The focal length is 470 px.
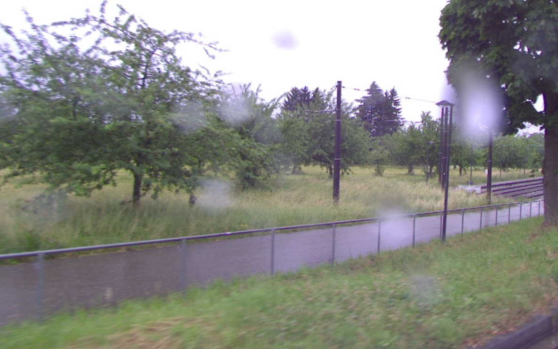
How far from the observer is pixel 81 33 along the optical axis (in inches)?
555

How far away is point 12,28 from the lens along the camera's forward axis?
13977 mm

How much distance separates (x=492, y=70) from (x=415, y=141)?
1874 inches

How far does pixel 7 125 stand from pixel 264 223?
7.34 metres

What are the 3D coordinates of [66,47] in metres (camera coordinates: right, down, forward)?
(-5.60, -3.26, 13.00)

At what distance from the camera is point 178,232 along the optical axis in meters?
12.7

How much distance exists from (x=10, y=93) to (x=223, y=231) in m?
6.11

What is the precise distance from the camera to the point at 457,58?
9299mm

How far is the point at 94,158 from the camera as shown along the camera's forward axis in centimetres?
1327

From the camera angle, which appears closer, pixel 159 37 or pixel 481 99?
pixel 481 99

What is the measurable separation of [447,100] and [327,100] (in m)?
25.6

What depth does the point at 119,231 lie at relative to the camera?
12.3 meters

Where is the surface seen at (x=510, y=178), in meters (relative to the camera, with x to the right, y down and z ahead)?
(30.91, 0.62, 59.33)

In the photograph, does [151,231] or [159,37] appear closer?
[151,231]

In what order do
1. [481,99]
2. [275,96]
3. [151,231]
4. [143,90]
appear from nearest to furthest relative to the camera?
[481,99]
[151,231]
[143,90]
[275,96]

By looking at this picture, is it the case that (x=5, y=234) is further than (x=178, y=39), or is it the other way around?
(x=178, y=39)

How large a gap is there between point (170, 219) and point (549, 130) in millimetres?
9460

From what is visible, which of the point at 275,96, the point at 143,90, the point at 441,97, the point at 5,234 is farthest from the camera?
the point at 275,96

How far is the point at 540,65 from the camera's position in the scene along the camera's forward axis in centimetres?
743

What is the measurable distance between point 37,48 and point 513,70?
1196 cm

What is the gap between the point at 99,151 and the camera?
13.1 metres

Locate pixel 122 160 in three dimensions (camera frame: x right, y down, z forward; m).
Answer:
(-4.60, -0.41, 14.60)

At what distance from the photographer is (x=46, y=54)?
42.2 ft
